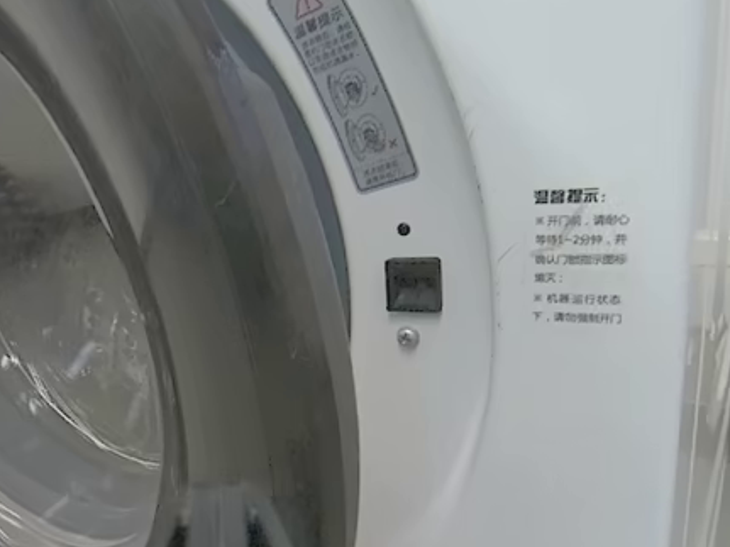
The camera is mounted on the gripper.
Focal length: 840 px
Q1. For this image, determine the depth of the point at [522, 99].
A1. 28.1 centimetres

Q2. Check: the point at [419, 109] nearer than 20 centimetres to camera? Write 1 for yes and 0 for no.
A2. 0

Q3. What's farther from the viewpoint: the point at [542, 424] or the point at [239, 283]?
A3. the point at [542, 424]

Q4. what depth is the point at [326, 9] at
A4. 30.3 centimetres

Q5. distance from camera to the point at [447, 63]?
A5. 28.7 centimetres

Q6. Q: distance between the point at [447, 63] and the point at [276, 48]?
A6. 6.3 centimetres

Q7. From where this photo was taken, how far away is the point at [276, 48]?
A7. 31.0 centimetres

